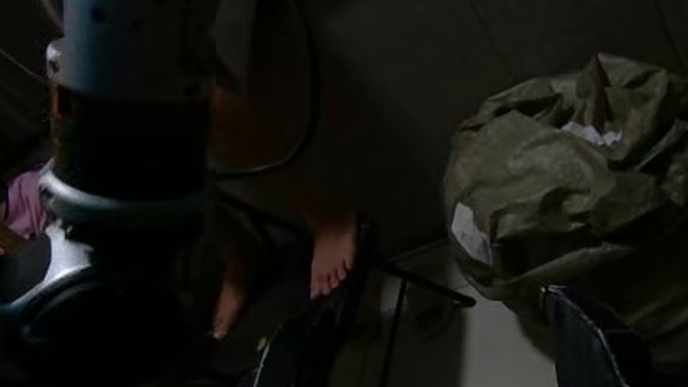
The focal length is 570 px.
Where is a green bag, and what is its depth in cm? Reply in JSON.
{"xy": [625, 218], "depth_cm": 80.1}
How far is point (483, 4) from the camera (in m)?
1.111
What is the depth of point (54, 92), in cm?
21.3
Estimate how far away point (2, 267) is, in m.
0.228
